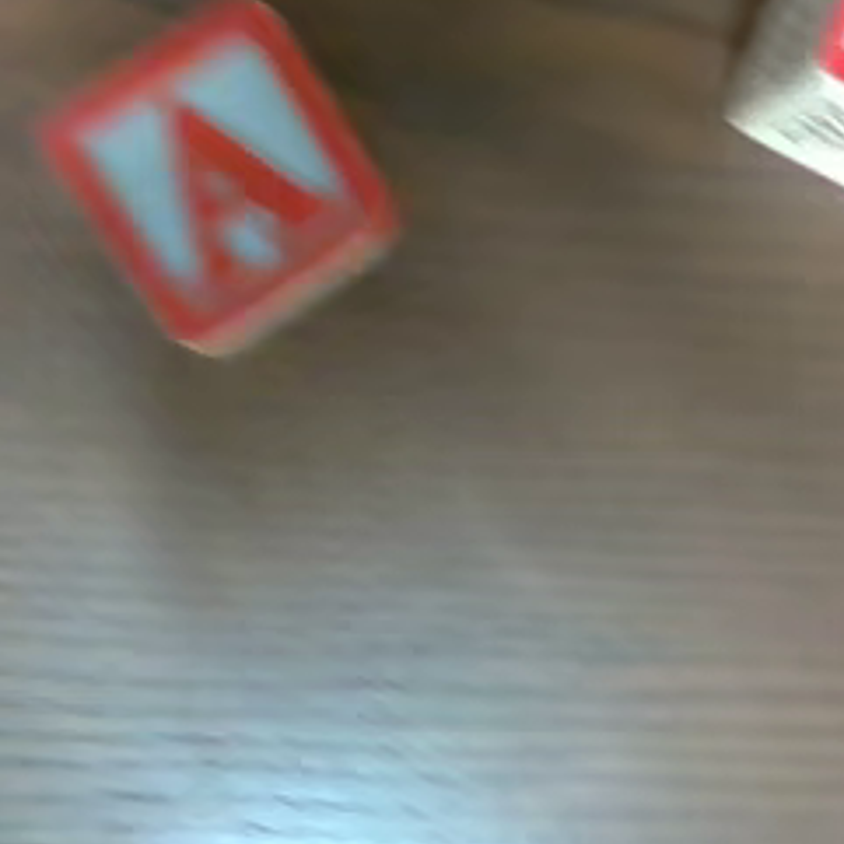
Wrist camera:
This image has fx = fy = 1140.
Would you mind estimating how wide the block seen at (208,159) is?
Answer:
0.030 m
